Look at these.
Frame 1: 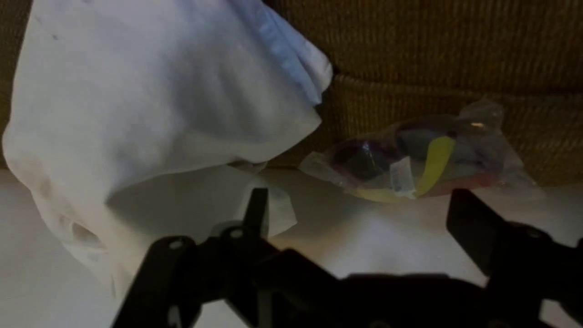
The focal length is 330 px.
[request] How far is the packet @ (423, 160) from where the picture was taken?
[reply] Estimated at 20.3 centimeters.
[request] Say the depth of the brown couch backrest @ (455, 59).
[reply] It's about 17.4 centimeters away.
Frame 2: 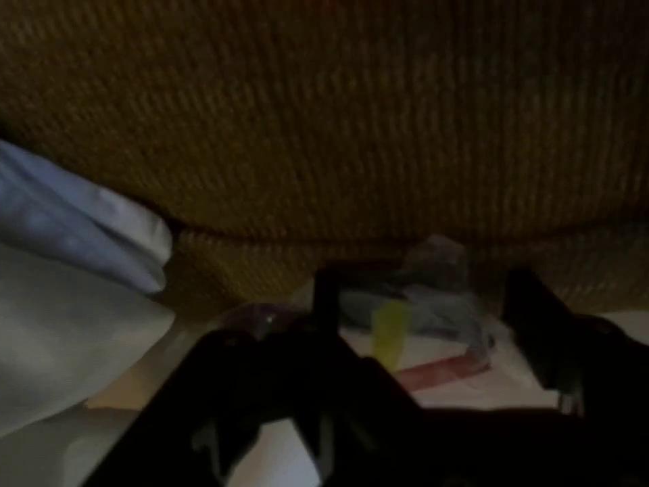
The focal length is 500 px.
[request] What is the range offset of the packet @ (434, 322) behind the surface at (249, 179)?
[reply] About 3.0 centimeters.
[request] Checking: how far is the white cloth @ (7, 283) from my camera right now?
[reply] It's about 12.9 centimeters away.
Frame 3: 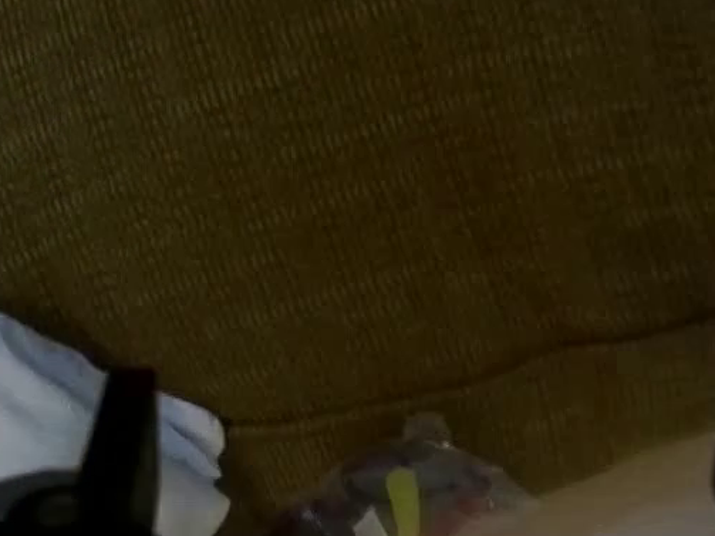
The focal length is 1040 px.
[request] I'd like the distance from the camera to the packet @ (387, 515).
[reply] Somewhere near 43.5 centimeters.
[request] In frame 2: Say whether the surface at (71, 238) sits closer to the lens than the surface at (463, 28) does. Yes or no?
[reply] No.
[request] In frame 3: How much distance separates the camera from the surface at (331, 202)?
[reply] 40.2 centimeters or so.
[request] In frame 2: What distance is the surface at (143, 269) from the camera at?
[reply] Maybe 16.1 centimeters.
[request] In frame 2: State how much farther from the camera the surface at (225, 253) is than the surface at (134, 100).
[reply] The surface at (225, 253) is farther by 4.1 centimeters.
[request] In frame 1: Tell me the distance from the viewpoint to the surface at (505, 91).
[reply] Around 17.6 centimeters.
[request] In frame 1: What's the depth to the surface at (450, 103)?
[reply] 19.0 centimeters.
